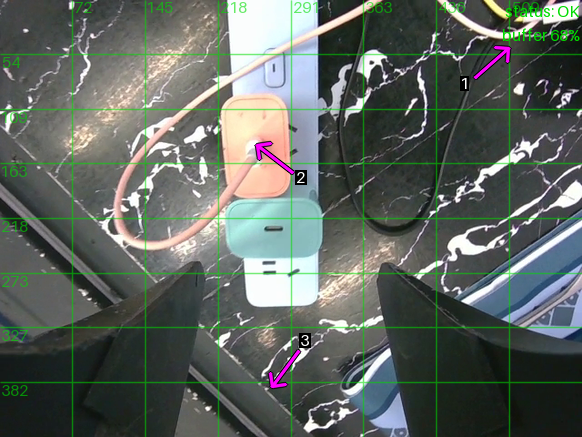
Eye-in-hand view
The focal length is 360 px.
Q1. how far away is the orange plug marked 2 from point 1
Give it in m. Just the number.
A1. 0.170

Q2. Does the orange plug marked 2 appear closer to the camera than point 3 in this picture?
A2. Yep

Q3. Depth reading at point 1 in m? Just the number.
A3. 0.202

